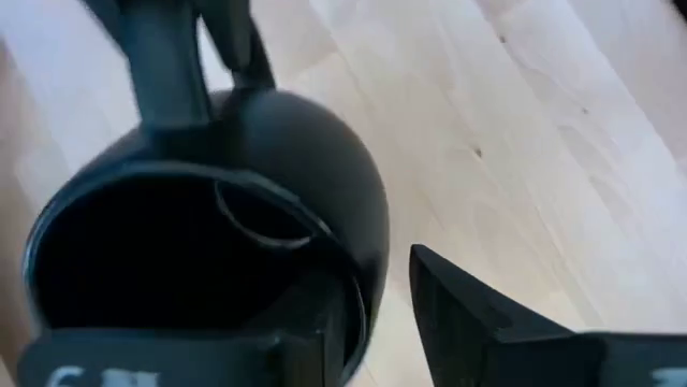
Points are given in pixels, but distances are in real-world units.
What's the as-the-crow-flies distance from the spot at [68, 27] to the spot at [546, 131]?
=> 0.385 meters
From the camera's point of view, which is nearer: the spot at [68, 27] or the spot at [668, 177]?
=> The spot at [668, 177]
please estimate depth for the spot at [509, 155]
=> 0.231 meters
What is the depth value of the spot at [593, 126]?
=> 0.223 meters
